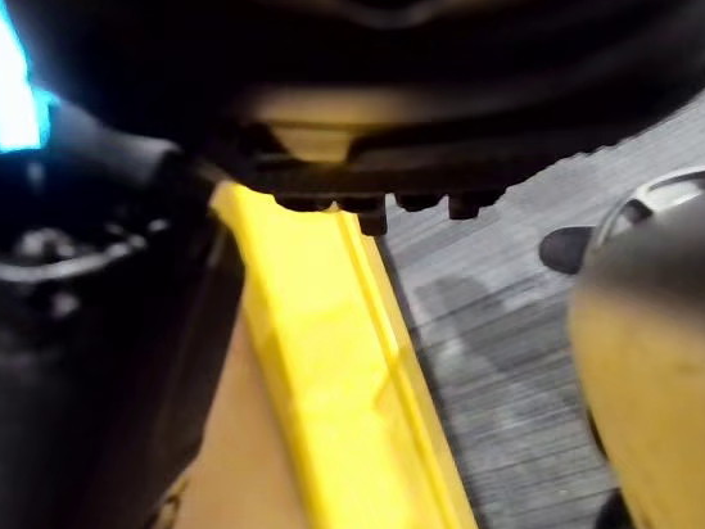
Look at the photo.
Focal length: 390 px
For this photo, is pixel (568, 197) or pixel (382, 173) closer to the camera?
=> Should be pixel (382, 173).
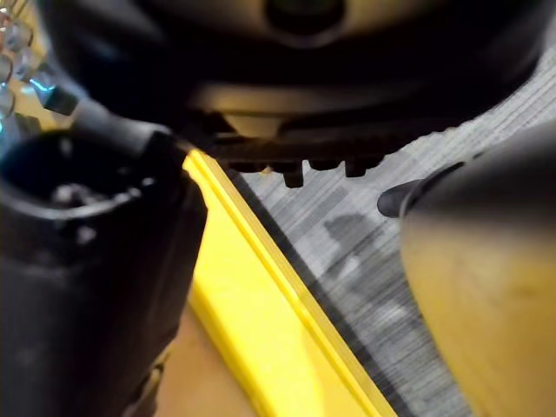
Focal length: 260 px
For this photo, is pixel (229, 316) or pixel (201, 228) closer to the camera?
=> Should be pixel (201, 228).
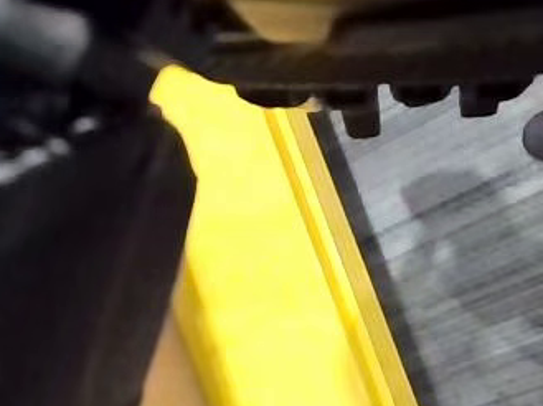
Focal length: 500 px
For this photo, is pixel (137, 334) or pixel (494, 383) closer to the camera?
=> Should be pixel (137, 334).
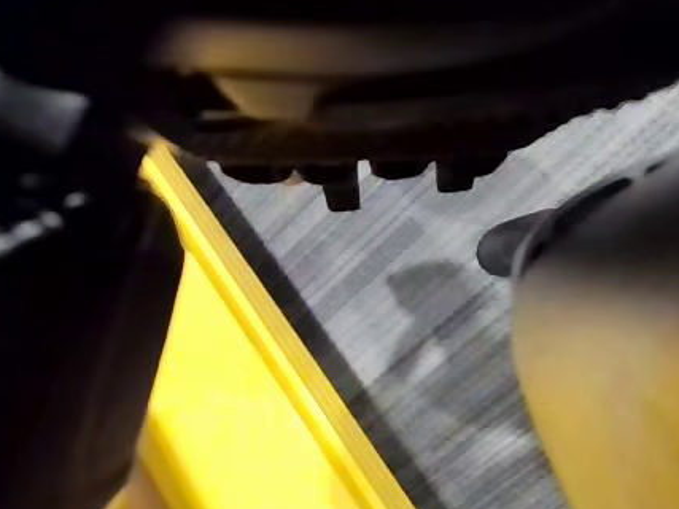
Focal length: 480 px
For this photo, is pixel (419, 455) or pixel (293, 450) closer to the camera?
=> Should be pixel (293, 450).
